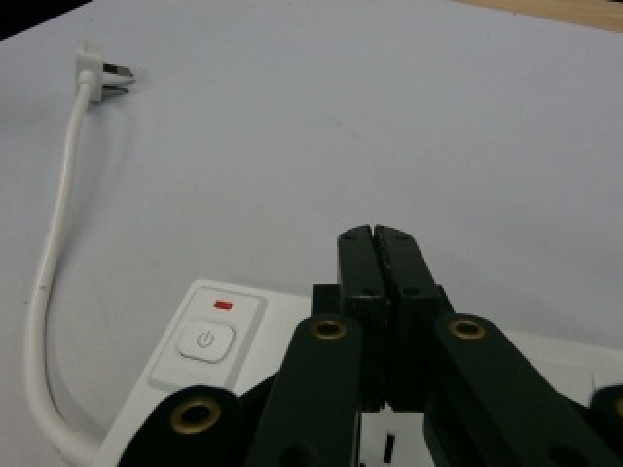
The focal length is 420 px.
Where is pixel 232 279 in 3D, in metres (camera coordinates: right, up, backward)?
(-0.034, -0.020, -0.189)

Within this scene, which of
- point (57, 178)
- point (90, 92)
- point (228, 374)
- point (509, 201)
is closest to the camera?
point (228, 374)

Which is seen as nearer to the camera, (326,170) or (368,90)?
(326,170)

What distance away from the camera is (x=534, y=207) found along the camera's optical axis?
0.609 ft

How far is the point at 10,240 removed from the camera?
23.2 centimetres

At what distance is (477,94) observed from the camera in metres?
0.247

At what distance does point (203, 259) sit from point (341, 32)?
223 millimetres

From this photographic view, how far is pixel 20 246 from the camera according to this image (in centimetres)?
22.7

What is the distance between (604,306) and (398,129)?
0.447 ft

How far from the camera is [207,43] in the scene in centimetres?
35.1

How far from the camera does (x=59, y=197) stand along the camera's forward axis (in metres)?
0.222

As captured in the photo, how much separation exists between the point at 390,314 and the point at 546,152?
175 mm

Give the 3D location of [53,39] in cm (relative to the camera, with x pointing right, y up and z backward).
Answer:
(-24.1, 18.2, -40.8)

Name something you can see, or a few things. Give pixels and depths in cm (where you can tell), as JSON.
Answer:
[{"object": "power button", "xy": [207, 341], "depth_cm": 14.0}, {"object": "cord", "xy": [41, 296]}, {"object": "plug", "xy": [100, 74], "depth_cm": 29.8}]

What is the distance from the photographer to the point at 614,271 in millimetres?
159

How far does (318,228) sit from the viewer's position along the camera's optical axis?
7.86 inches

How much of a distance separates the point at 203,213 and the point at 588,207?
0.600 feet
